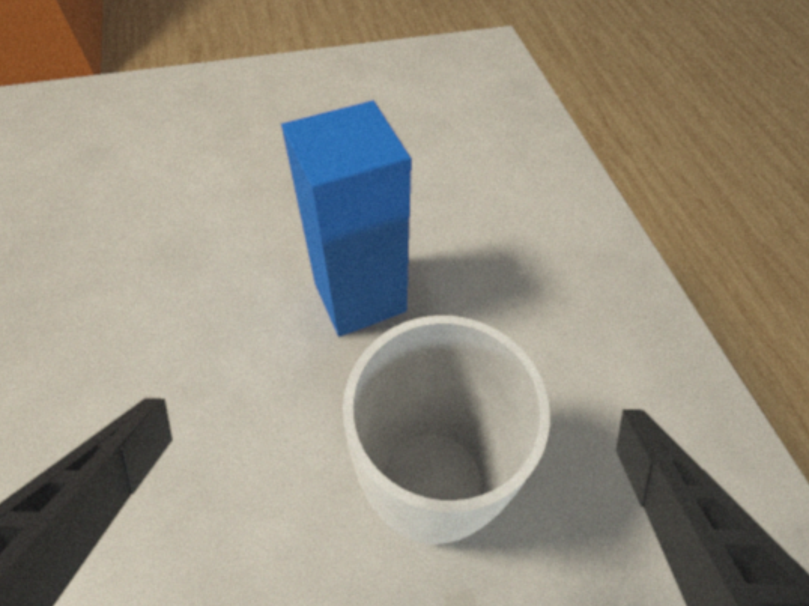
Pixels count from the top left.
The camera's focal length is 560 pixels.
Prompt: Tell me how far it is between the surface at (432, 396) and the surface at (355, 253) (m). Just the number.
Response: 0.097

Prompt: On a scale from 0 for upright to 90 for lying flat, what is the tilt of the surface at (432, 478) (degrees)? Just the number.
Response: 90

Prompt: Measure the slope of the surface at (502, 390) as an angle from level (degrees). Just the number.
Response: 89

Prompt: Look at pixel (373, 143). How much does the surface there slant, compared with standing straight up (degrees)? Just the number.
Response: 90

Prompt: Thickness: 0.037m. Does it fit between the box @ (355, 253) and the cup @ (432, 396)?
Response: yes

